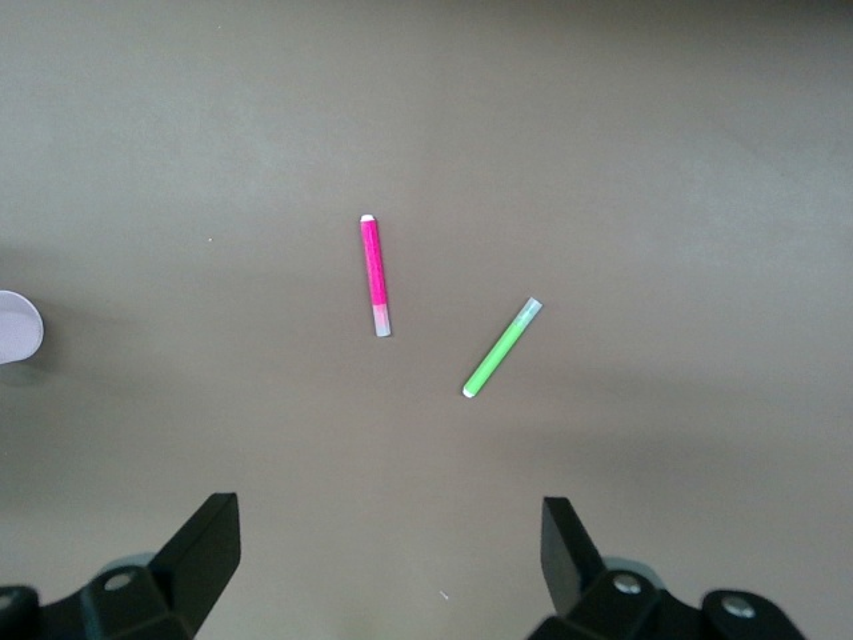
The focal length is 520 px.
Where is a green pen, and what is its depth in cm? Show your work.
Location: (516, 327)
Edge pixels: (465, 396), (536, 301)
Size in pixels = √((536 - 465)² + (396 - 301)²) = 119 px
True size ≈ 13.2 cm
Depth = focal length × true size / size in pixels = 520 × 13.2 / 119 = 57.7 cm
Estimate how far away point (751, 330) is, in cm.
56.9
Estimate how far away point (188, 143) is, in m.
0.553
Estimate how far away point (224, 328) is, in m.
0.584
